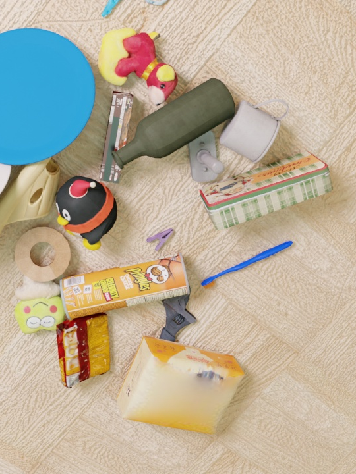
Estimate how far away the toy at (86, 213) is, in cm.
98.8
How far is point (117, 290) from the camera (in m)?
1.02
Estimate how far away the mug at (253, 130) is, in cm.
98.1
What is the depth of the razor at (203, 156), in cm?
98.1
